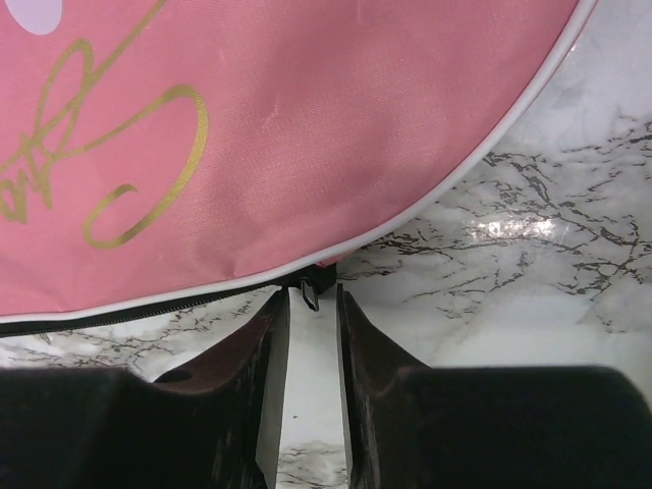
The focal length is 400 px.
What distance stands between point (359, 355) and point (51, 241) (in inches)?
4.98

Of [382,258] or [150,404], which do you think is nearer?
[150,404]

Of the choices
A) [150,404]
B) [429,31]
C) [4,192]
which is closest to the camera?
[150,404]

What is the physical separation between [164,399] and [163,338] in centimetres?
15.6

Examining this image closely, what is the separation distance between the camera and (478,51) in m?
0.101

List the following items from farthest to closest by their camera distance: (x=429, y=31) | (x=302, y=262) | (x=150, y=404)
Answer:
(x=302, y=262), (x=429, y=31), (x=150, y=404)

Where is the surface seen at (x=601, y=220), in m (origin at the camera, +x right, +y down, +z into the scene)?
(0.086, -0.008, 0.125)

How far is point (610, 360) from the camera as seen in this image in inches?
5.63

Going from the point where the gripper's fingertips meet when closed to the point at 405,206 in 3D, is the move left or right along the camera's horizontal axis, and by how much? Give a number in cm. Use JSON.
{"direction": "right", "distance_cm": 2.8}

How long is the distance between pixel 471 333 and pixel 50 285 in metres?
0.163

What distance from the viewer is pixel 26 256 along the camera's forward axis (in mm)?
151

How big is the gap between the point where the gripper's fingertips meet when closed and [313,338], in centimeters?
2.6

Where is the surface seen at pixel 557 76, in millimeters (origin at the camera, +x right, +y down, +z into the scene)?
(65, -48, 113)

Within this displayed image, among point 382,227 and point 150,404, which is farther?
point 382,227

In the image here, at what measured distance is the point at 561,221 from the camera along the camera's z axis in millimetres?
128

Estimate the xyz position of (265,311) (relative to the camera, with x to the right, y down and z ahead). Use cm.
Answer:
(-1.9, 1.9, 12.1)

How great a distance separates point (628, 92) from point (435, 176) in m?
0.059

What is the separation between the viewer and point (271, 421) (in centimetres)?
10.7

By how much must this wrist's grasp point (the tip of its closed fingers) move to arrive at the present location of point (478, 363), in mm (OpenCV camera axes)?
(64, 26, 6)

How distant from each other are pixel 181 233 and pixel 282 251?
0.033 m

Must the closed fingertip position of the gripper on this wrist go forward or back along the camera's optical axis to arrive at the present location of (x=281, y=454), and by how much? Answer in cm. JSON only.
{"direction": "forward", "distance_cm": 5.0}

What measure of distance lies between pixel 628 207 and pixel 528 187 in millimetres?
30

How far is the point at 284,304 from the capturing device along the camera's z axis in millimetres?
139

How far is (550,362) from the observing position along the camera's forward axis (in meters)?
0.148

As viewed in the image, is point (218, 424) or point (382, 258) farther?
point (382, 258)

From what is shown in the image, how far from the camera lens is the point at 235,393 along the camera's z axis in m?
0.068

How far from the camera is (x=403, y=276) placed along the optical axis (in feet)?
0.482
